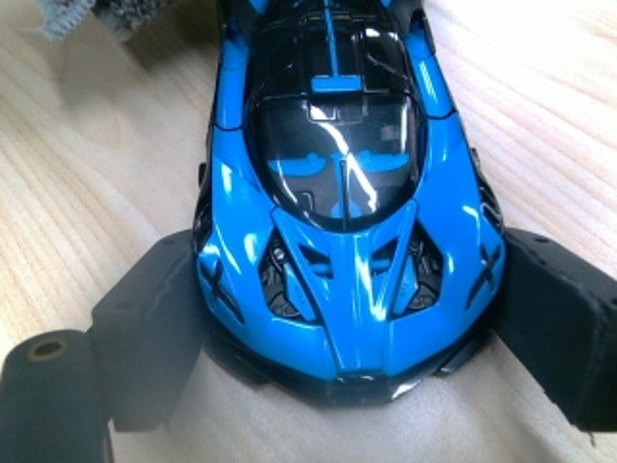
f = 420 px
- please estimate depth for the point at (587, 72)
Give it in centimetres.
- 14.6 centimetres
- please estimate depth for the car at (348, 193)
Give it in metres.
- 0.092 metres
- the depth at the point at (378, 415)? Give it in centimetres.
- 9.3 centimetres
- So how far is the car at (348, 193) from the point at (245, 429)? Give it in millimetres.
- 56 millimetres
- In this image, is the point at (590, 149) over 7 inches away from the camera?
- no
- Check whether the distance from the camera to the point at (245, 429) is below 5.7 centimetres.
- no
